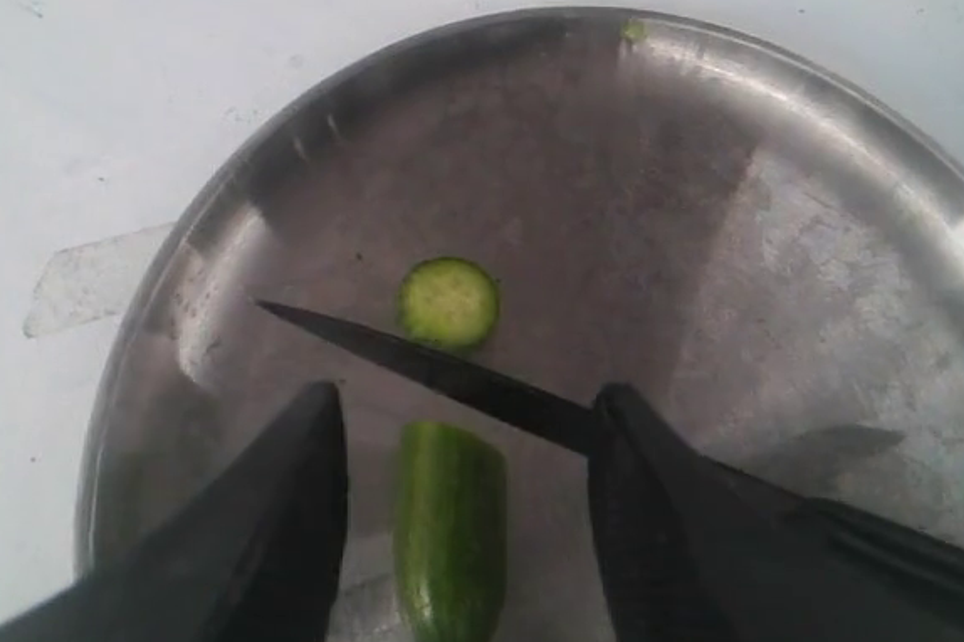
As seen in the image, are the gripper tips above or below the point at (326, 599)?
Above.
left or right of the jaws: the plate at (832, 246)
Right.
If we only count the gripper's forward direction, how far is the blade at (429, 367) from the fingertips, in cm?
Approx. 8.0 cm.
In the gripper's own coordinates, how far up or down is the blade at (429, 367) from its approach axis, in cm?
3.4 cm down.
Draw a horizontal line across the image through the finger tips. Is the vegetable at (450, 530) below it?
Yes.
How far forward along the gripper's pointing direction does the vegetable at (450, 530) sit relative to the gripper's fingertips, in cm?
Approx. 3.7 cm.
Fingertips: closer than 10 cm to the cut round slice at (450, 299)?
Yes.
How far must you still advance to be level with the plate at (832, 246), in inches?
Approx. 4.8 in.
